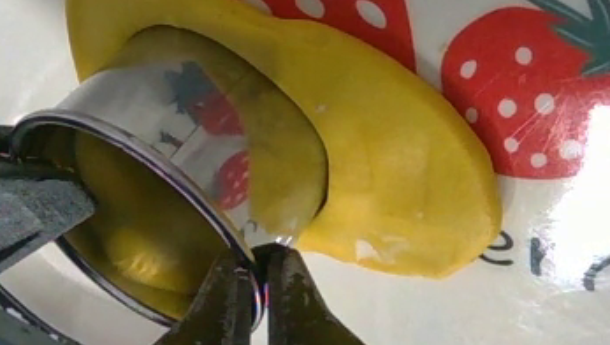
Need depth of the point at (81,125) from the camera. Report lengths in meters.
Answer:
About 0.128 meters from the camera.
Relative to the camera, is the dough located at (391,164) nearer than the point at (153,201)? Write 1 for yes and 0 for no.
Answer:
1
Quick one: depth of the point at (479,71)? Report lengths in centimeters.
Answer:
I'd estimate 12.4 centimeters.
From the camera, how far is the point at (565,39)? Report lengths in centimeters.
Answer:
Roughly 11.2 centimeters from the viewpoint.
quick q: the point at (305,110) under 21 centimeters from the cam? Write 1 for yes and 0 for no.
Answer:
1
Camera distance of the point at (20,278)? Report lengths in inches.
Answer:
That's 11.1 inches.
